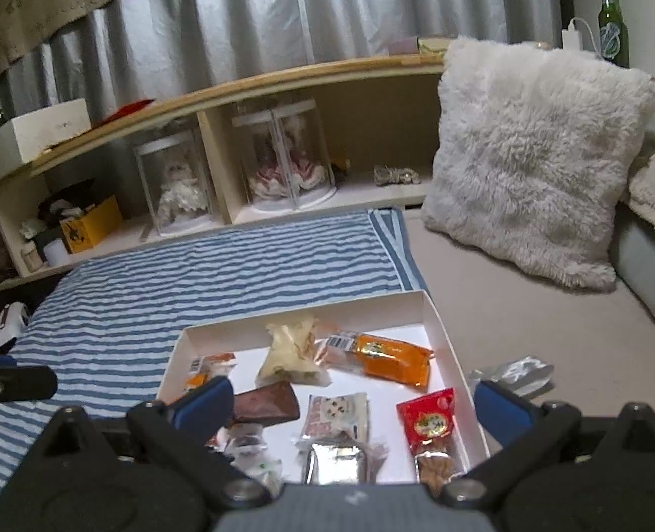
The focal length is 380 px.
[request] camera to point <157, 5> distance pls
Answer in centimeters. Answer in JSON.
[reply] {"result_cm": 79}
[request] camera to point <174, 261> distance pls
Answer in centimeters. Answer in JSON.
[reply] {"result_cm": 70}
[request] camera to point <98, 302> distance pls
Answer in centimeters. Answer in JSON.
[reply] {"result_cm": 62}
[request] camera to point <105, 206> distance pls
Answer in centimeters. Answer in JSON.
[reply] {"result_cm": 93}
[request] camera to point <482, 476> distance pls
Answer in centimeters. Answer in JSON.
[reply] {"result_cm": 6}
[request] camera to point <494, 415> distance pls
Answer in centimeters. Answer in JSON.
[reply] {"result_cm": 10}
